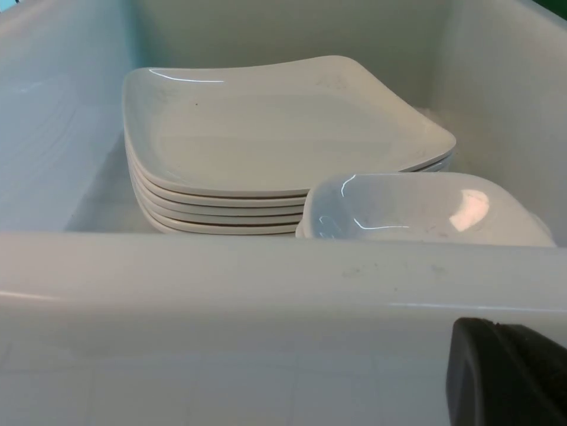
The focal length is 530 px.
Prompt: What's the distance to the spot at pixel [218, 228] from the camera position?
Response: Roughly 347 millimetres from the viewpoint.

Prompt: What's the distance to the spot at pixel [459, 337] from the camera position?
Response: Roughly 110 millimetres from the viewpoint.

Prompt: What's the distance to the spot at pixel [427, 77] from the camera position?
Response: Roughly 598 millimetres from the viewpoint.

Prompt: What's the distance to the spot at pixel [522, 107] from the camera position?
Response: Roughly 401 millimetres from the viewpoint.

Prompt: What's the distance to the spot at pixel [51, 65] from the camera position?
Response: Roughly 385 millimetres from the viewpoint.

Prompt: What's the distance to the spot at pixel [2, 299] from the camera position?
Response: Roughly 135 millimetres from the viewpoint.

